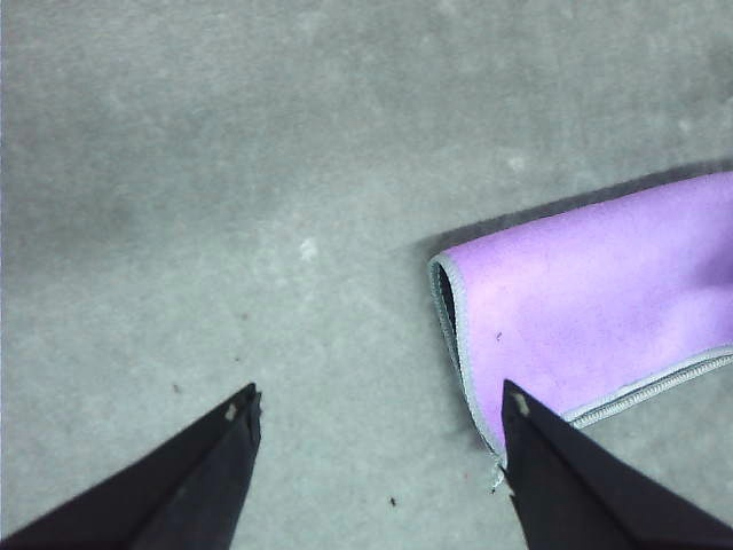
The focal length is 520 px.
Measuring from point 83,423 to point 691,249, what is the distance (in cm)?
33.8

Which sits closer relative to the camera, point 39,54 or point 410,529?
point 39,54

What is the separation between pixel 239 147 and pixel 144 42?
0.06 m

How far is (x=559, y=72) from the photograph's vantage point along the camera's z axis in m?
0.30

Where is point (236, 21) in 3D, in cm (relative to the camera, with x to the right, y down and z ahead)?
(-6.6, -11.6, 24.0)

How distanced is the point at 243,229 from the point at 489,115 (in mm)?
147

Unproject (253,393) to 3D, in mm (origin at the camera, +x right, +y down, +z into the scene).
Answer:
(-29, 27, 117)

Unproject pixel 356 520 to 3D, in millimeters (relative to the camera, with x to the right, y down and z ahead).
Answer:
(-13, 127, 270)

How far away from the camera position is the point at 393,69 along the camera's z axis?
266mm

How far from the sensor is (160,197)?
232mm

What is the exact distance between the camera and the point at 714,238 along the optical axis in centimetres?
32.3

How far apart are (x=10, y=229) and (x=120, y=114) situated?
0.07 m

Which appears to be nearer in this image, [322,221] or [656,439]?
[322,221]

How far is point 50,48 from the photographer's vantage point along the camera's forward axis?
215 mm

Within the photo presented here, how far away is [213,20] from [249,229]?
3.75 inches

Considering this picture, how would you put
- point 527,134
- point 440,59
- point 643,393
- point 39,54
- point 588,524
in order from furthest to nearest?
point 643,393 > point 527,134 > point 440,59 > point 39,54 > point 588,524

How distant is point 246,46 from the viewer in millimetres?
242

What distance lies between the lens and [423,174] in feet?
0.90

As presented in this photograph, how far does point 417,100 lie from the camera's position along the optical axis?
0.27 metres

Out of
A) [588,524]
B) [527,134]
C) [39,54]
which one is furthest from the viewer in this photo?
[527,134]

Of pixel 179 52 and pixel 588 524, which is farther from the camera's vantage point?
pixel 179 52

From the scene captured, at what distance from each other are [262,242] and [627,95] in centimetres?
23.7

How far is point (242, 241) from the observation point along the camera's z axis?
24.4cm
